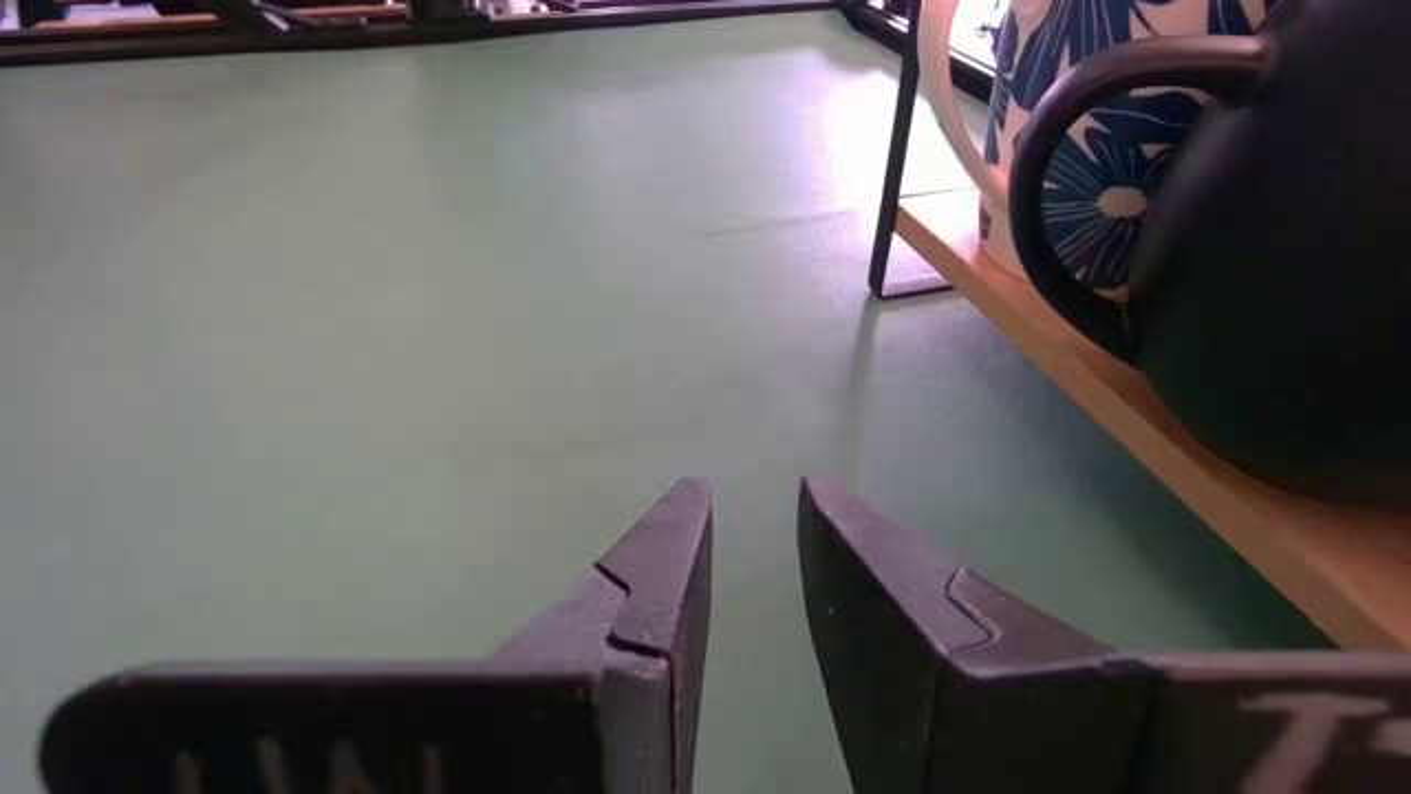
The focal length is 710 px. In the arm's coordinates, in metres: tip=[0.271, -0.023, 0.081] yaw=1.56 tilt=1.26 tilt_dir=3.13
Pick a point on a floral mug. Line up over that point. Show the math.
Floral mug: at (1103, 133)
Going straight down, the gripper lands at: (752, 789)
Offset right in the image ≈ 0.105 m
Offset up in the image ≈ 0.133 m
Image right, in the arm's axes = (cos(yaw), sin(yaw)) = (cos(1.56), sin(1.56)) = (0.011, 1.000)
Image up, in the arm's axes = (-sin(yaw), cos(yaw)) = (-1.000, 0.011)
Move = offset right × image right + offset up × image up = 0.105 × (0.011, 1.000) + 0.133 × (-1.000, 0.011) = (-0.132, 0.106) m
Target = tip + move = (0.271, -0.023) + (-0.132, 0.106) = (0.139, 0.083) m
Length of the move = √((-0.132)² + 0.106²) = 0.169 m
Lined up to begin with (within 0.02 m)? 0.169 ≥ 0.02, so no
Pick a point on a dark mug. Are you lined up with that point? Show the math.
Dark mug: at (1301, 265)
Going straight down, the gripper lands at: (752, 789)
Offset right in the image ≈ 0.111 m
Offset up in the image ≈ 0.055 m
Image right, in the arm's axes = (cos(yaw), sin(yaw)) = (cos(1.56), sin(1.56)) = (0.011, 1.000)
Image up, in the arm's axes = (-sin(yaw), cos(yaw)) = (-1.000, 0.011)
Move = offset right × image right + offset up × image up = 0.111 × (0.011, 1.000) + 0.055 × (-1.000, 0.011) = (-0.054, 0.112) m
Target = tip + move = (0.271, -0.023) + (-0.054, 0.112) = (0.217, 0.089) m
Length of the move = √((-0.054)² + 0.112²) = 0.124 m
Lined up (within 0.02 m)? 0.124 ≥ 0.02, so no
